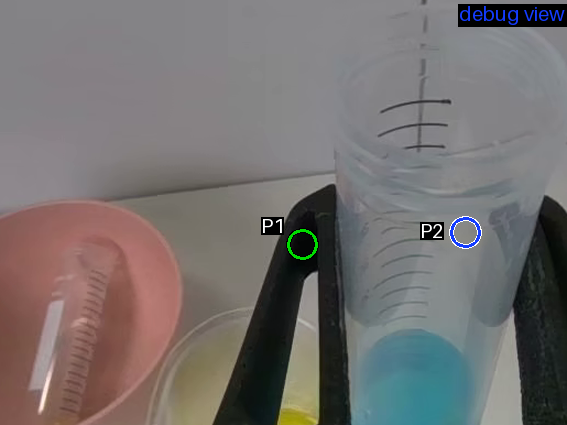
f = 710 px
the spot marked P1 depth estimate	12 cm
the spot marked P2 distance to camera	10 cm
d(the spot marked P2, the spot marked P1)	3 cm
